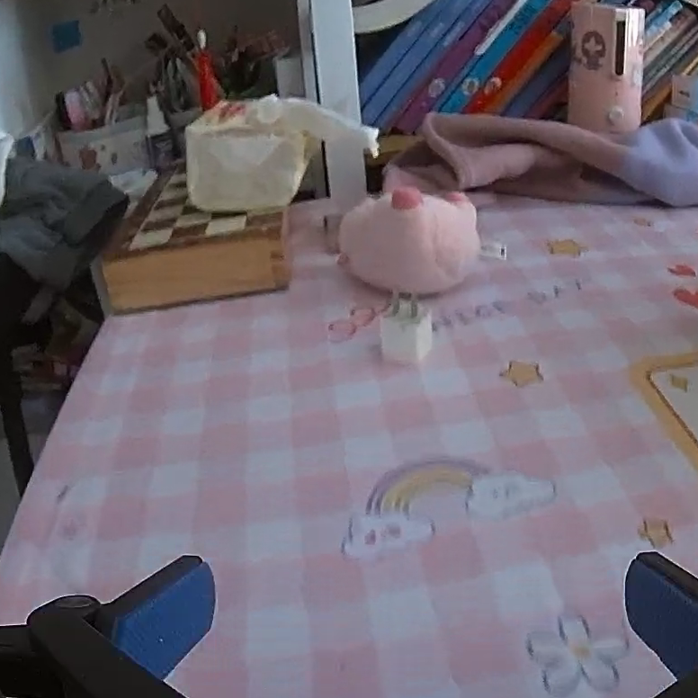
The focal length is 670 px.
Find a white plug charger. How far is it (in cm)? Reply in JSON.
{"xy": [407, 335], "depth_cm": 40.9}
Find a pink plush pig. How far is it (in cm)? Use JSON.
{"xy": [410, 237], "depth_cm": 44.5}
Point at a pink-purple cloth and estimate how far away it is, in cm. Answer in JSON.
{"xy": [600, 162], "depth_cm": 62.0}
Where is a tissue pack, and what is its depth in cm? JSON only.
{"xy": [245, 162], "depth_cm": 49.7}
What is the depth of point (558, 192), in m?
0.653
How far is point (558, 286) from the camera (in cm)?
50.3
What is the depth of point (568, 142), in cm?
61.7
